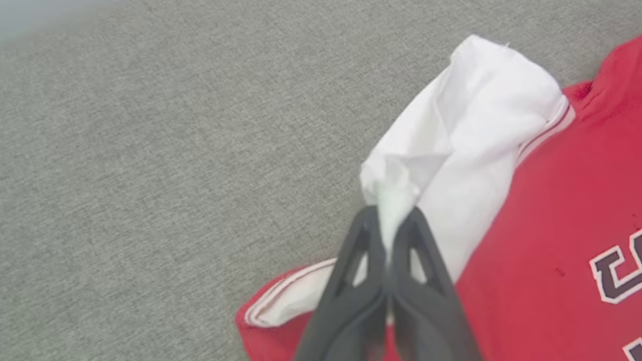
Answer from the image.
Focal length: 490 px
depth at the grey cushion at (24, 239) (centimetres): 24
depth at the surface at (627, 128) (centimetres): 25
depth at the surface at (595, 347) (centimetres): 19
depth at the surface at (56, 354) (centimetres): 21
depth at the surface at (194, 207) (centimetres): 24
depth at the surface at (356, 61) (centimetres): 29
